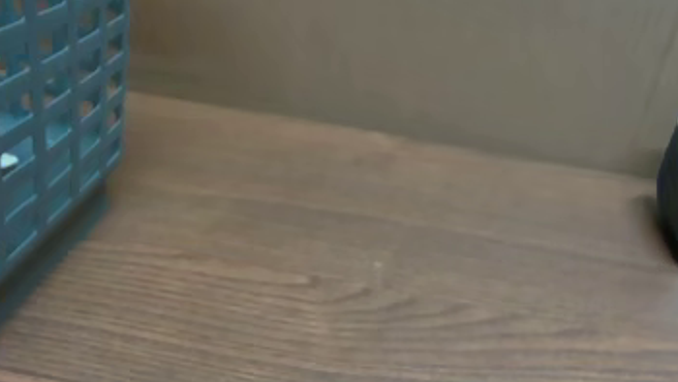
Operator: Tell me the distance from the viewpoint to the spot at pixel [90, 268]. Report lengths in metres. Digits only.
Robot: 0.39
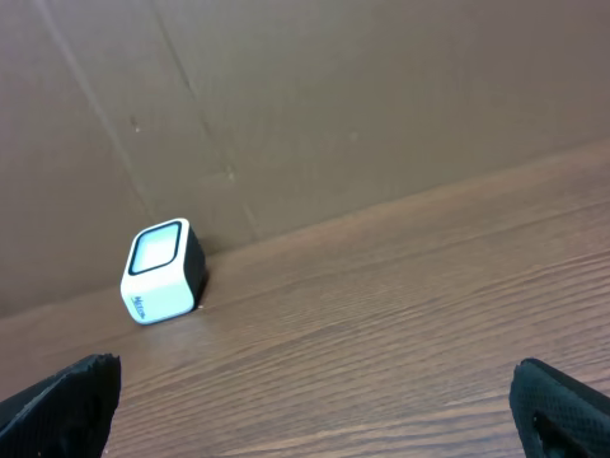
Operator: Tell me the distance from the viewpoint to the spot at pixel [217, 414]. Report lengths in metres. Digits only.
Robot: 0.36
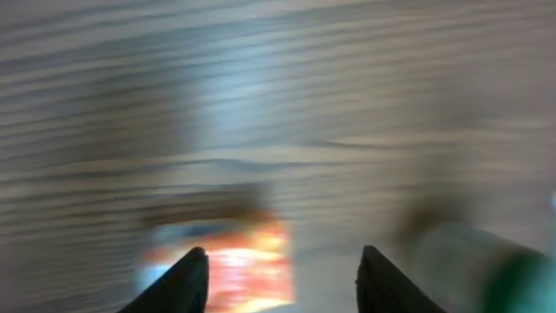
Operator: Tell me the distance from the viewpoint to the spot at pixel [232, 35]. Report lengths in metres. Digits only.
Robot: 0.18
